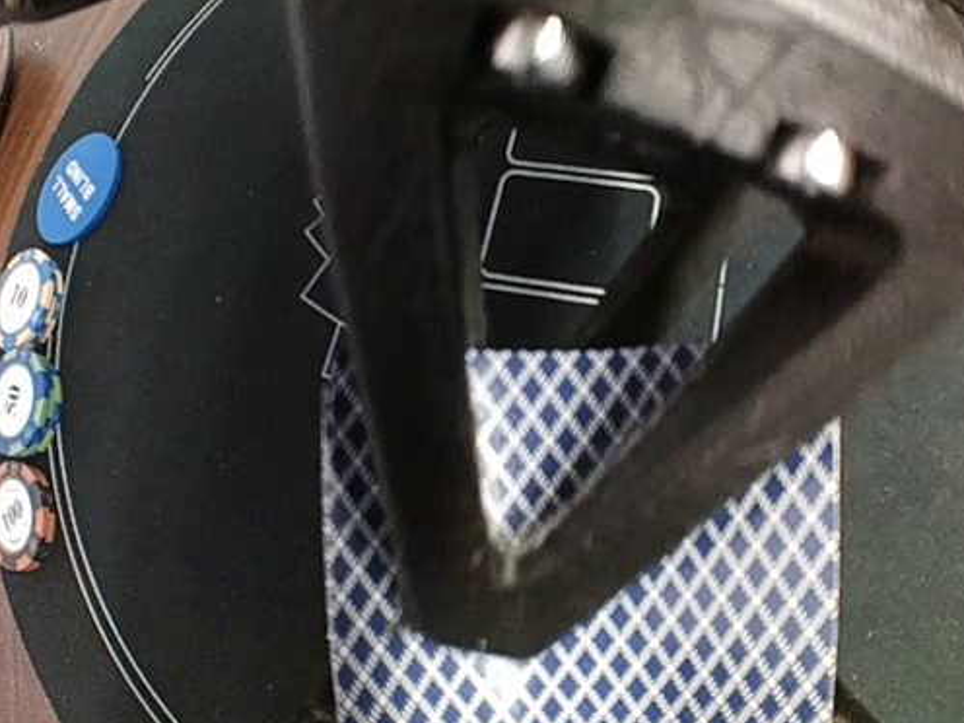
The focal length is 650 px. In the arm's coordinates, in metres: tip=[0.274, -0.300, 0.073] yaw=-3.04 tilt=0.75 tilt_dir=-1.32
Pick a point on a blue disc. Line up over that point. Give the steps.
Blue disc: at (84, 179)
Spot straight below the gripper: (582, 666)
Offset right in the image ≈ -0.205 m
Offset up in the image ≈ 0.139 m
Image right, in the arm's axes = (cos(yaw), sin(yaw)) = (cos(-3.04), sin(-3.04)) = (-0.995, -0.101)
Image up, in the arm's axes = (-sin(yaw), cos(yaw)) = (0.101, -0.995)
Move = offset right × image right + offset up × image up = -0.205 × (-0.995, -0.101) + 0.139 × (0.101, -0.995) = (0.218, -0.118) m
Target = tip + move = (0.274, -0.300) + (0.218, -0.118) = (0.492, -0.418) m
Distance to move = √(0.218² + (-0.118)²) = 0.248 m
Lined up before the move (within 0.02 m)? 0.248 ≥ 0.02, so no
